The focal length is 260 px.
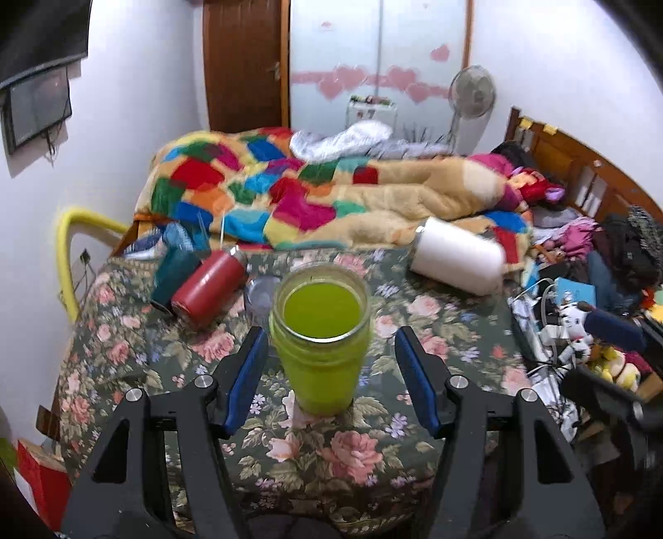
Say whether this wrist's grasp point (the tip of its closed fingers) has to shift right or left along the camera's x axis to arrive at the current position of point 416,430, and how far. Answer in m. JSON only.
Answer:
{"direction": "right", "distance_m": 0.093}

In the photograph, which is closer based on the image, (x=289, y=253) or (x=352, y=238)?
(x=289, y=253)

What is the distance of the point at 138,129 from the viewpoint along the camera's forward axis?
1196 millimetres

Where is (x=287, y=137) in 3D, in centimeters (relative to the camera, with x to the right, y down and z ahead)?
(-19.1, -56.2, 99.4)

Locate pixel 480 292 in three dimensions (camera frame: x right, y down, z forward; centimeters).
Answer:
(22.0, 3.8, 33.2)

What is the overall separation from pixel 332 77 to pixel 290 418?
218.4 centimetres

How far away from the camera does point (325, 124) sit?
190.5 cm

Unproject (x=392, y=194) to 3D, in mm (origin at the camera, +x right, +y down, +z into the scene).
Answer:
(172, -207, 690)

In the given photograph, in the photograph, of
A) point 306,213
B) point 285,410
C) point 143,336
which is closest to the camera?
point 285,410

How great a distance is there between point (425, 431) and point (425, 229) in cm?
26.0

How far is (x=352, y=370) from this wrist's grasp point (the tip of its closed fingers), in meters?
0.036

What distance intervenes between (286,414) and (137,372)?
10.41 inches

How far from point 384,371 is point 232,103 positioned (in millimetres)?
2891

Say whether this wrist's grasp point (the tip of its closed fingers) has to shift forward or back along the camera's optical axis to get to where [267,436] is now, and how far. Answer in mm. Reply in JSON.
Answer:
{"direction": "forward", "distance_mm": 91}

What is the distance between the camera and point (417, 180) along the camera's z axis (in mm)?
713

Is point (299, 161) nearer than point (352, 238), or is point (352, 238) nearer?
point (352, 238)

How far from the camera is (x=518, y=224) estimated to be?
628mm

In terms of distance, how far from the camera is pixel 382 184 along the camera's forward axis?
76.5 centimetres

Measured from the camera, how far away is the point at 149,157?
1.413m

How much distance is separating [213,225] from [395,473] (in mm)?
629

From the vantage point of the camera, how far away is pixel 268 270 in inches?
15.19

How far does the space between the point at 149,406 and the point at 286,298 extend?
0.316 ft

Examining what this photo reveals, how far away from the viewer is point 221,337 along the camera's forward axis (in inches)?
12.02

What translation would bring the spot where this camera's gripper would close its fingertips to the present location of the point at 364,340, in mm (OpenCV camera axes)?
(18, 5, 4)

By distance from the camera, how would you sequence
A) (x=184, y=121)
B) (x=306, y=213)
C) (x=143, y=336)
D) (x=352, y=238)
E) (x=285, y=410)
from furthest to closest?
(x=184, y=121) → (x=306, y=213) → (x=352, y=238) → (x=143, y=336) → (x=285, y=410)

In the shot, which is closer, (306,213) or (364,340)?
(364,340)

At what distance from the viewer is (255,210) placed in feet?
2.177
